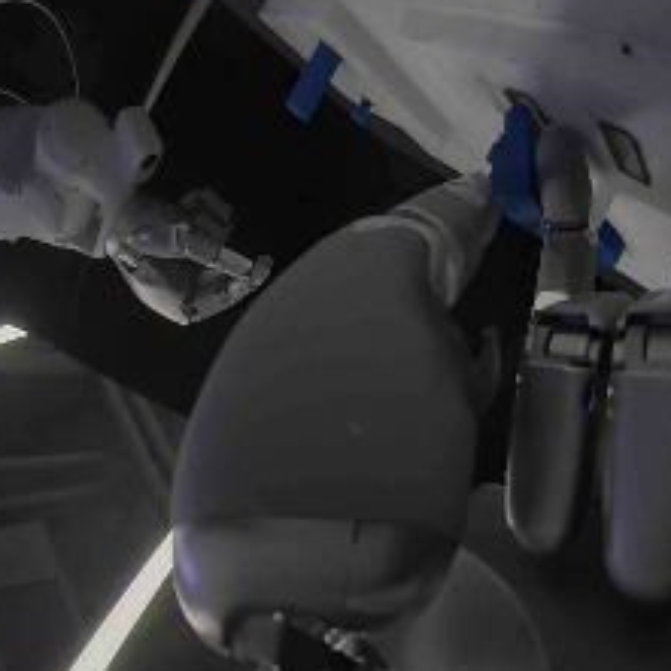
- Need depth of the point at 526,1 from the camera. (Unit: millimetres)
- 64 millimetres.
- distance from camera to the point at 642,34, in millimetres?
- About 46 millimetres.
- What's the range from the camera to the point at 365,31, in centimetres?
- 19.3 centimetres, roughly.
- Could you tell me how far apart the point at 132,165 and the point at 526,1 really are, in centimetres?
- They're about 39.4 centimetres apart.
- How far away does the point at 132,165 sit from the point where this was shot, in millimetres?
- I'd say 374 millimetres.
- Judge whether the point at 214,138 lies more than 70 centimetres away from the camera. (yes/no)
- Yes.
